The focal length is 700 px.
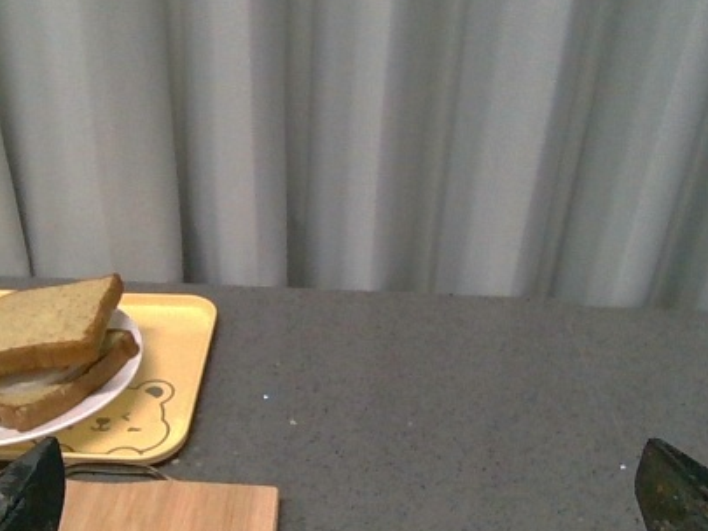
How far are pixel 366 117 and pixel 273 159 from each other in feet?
0.315

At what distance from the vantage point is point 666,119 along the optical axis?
654mm

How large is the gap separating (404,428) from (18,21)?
48.4 cm

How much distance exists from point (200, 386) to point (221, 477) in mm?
110

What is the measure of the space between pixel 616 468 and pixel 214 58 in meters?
0.470

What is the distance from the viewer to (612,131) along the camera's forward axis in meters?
0.689

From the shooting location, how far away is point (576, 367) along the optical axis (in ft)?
2.043

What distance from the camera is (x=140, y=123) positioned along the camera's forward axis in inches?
24.99

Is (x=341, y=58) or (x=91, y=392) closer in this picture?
(x=91, y=392)

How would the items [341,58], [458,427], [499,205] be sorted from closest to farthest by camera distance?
[458,427], [341,58], [499,205]

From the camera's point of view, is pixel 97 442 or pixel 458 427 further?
pixel 458 427

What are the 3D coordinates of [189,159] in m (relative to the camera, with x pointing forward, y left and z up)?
(0.684, 0.163, 0.105)

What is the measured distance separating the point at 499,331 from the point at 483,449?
176 mm

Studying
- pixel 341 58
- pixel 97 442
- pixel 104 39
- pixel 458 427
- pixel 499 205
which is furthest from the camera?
pixel 499 205

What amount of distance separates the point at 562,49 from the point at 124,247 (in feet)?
1.460

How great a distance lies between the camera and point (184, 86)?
25.68 inches

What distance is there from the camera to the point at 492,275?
2.399 feet

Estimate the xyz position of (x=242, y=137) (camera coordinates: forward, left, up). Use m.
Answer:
(0.654, 0.106, 0.120)

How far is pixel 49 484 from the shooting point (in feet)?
0.291

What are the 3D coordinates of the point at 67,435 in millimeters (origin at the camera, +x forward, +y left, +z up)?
(497, 215, -128)

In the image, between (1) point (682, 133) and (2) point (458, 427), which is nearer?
(2) point (458, 427)

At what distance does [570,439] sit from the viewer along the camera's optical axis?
1.753 ft

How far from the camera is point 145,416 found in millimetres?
522
